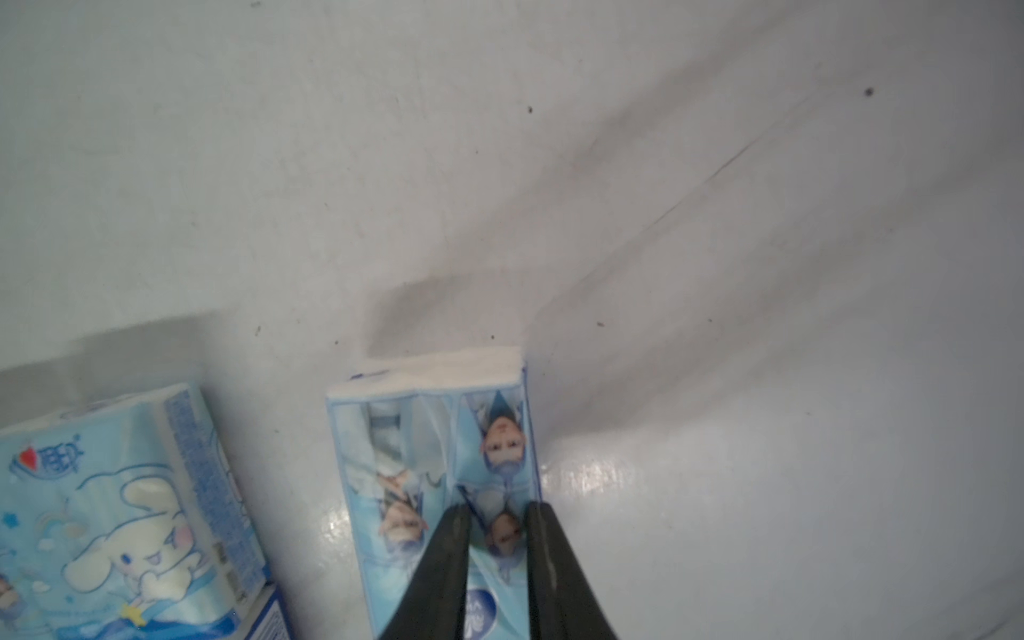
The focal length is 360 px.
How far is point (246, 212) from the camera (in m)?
0.106
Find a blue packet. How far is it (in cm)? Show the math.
Location: (432, 430)
Edges: (350, 513), (540, 488)
Size in pixels = sqrt((540 - 350)**2 + (513 - 488)**2) = 192 px
Physical size ~ 4.9 cm
Depth = focal length * physical size / size in pixels = 360 * 4.9 / 192 = 9.2 cm
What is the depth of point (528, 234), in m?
0.102
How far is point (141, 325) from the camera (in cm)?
11.5
